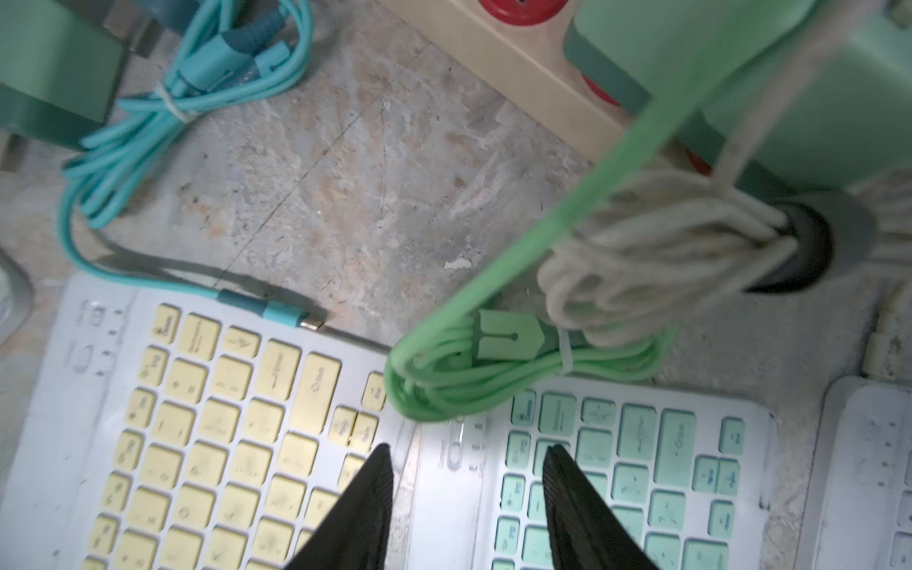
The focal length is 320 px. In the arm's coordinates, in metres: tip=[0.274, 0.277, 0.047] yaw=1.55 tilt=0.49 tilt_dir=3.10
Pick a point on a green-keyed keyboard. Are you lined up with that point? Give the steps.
Green-keyed keyboard: at (641, 469)
Where the gripper would land: (464, 415)
Error right in the picture ~ 0.073 m
Error up in the picture ~ -0.021 m
Picture right, in the arm's axes = (cos(yaw), sin(yaw)) = (cos(1.55), sin(1.55)) = (0.021, 1.000)
Picture up, in the arm's axes = (-sin(yaw), cos(yaw)) = (-1.000, 0.021)
Move = error right * picture right + error up * picture up = 0.073 * (0.021, 1.000) + (-0.021) * (-1.000, 0.021) = (0.023, 0.073) m
New position = tip + move = (0.274, 0.277) + (0.023, 0.073) = (0.297, 0.350) m
Length of the move = sqrt(0.023**2 + 0.073**2) = 0.077 m
Lined up (within 0.02 m)? 0.077 >= 0.02, so no
